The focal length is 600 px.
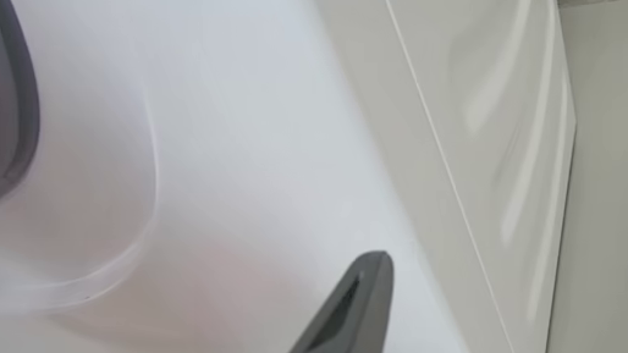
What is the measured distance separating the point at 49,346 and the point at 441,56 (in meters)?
0.338

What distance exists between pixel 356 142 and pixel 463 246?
0.357 ft

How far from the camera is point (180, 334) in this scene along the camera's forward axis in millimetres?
386

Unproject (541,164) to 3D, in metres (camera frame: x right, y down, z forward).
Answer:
(0.189, -0.010, 0.480)

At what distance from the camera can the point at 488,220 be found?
343 mm

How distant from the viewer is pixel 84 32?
0.265 metres

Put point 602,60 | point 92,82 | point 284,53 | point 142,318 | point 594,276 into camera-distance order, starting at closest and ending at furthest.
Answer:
point 284,53
point 92,82
point 142,318
point 594,276
point 602,60

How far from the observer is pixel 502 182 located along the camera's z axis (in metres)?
0.376

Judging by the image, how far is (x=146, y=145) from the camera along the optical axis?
0.291 metres

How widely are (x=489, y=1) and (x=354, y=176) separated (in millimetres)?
189

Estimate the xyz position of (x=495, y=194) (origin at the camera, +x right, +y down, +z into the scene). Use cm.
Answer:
(11.0, 1.2, 36.0)

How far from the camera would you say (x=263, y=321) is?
1.130 ft

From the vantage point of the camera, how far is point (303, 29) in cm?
20.2

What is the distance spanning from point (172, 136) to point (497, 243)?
7.83 inches

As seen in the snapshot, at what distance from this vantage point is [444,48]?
0.294 metres

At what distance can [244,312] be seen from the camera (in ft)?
1.125

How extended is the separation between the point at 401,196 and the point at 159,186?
0.110m

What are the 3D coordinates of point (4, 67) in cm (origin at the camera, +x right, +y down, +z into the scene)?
(-12.9, -4.7, 30.2)

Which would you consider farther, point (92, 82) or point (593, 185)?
point (593, 185)

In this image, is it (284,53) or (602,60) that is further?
(602,60)

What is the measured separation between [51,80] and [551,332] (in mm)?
398

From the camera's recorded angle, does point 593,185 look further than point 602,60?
No

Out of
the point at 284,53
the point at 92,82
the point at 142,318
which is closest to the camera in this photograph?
the point at 284,53
